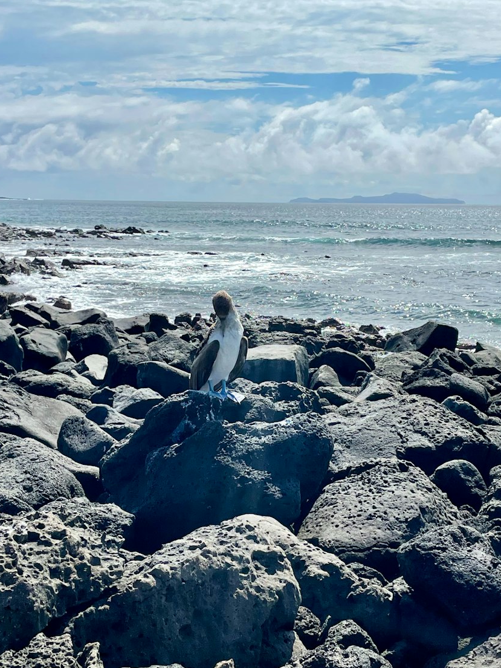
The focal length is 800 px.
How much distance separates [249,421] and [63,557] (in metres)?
2.39

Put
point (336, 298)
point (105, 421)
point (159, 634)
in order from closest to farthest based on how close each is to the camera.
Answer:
point (159, 634) < point (105, 421) < point (336, 298)

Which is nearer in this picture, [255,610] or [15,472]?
[255,610]

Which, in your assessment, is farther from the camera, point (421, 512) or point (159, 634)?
point (421, 512)

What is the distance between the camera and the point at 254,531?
4604 mm

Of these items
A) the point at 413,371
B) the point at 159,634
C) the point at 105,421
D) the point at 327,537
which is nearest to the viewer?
the point at 159,634

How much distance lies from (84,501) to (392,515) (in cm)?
215

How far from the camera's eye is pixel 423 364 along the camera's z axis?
13.0 m

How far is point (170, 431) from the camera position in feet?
20.8

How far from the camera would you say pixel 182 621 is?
13.5ft

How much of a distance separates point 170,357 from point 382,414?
5.16m

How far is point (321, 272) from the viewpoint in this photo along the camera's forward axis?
34.3 metres

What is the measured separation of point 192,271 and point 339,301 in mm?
11233

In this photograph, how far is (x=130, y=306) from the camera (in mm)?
23533

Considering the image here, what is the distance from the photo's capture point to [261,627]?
13.9ft

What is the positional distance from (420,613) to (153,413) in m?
2.67

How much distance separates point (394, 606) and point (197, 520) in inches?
58.2

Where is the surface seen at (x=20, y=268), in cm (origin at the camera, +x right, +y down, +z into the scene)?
(-888, -255, 3081)

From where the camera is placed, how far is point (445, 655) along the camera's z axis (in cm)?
452

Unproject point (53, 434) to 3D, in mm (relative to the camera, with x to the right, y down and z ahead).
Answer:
(-1945, 996, 7869)

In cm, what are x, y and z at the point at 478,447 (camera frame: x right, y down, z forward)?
(200, 99, 700)

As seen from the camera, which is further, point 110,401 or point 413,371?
point 413,371

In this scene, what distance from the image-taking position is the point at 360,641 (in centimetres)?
430
